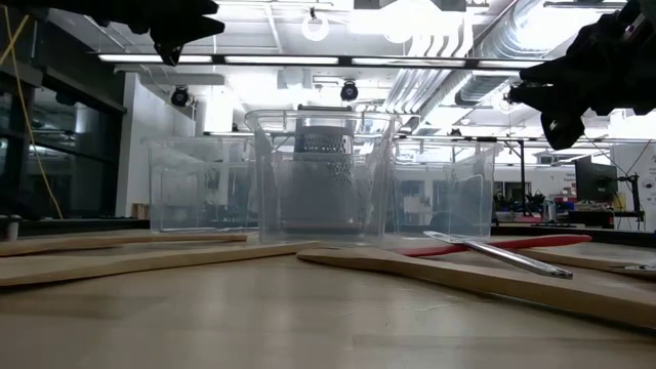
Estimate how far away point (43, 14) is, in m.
0.39
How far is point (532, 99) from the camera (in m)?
0.40
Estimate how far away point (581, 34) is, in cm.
41.1
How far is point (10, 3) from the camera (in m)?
0.40
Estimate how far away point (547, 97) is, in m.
0.40
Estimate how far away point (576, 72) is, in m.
0.36
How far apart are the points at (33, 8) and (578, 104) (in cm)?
64.2
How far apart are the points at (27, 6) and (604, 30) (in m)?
0.65
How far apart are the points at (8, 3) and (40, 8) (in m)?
0.07
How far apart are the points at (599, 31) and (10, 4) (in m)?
0.71
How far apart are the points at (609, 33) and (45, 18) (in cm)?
65.6
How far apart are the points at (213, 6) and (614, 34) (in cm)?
45.3
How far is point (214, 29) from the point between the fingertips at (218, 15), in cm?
1.9
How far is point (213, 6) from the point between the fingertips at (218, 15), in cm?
1.9
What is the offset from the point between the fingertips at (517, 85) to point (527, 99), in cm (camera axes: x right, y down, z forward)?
1.5, 1.6, 0.5
